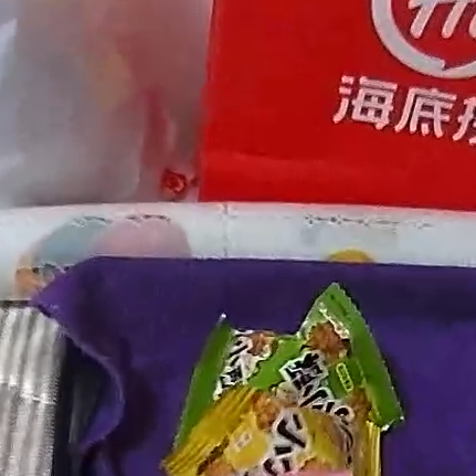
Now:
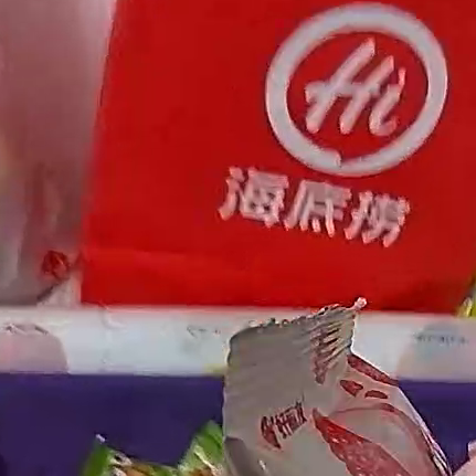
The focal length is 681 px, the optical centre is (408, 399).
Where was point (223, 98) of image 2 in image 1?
[330, 10]
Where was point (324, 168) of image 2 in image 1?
[430, 72]
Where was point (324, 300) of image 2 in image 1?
[435, 201]
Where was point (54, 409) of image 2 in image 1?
[177, 290]
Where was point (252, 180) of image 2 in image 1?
[363, 86]
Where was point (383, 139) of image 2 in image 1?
out of view
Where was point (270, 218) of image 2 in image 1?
[380, 121]
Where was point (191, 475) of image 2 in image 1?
[314, 330]
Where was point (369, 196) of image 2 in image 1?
[474, 100]
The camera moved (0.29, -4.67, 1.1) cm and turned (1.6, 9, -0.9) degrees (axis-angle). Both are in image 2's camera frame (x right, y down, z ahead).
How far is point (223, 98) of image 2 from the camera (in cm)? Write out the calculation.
Match in image 1: (330, 10)
Lens distortion: too large to triangulate
Depth ≈ 26.9 cm
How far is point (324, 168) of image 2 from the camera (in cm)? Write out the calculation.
Match in image 1: (430, 72)
Lens distortion: too large to triangulate
Depth ≈ 31.1 cm
